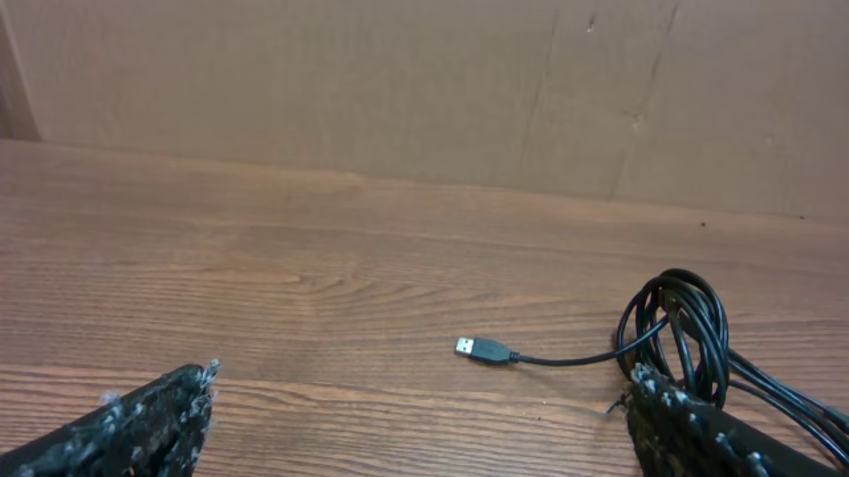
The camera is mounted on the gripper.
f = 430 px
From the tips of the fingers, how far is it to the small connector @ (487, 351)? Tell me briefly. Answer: The straight-line distance between the gripper tips and the small connector @ (487, 351) is 24.4 centimeters.
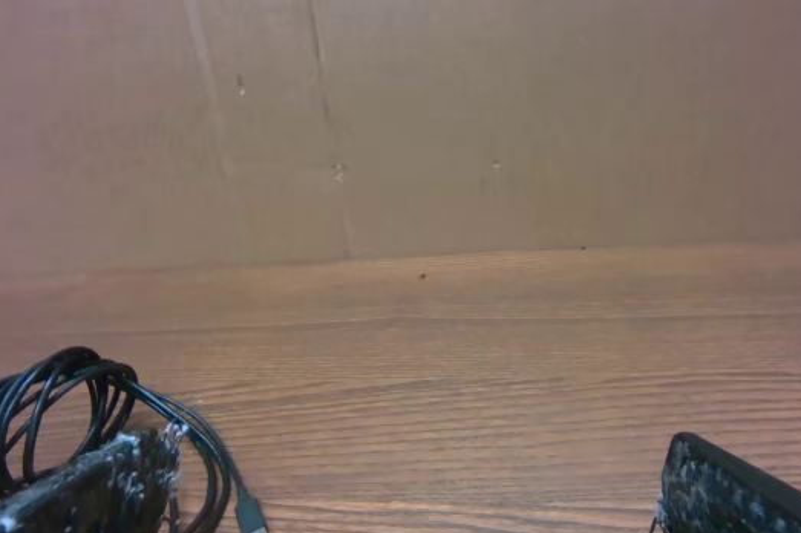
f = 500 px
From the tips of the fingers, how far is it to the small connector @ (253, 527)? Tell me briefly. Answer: The straight-line distance between the gripper tips and the small connector @ (253, 527) is 25.0 centimeters.
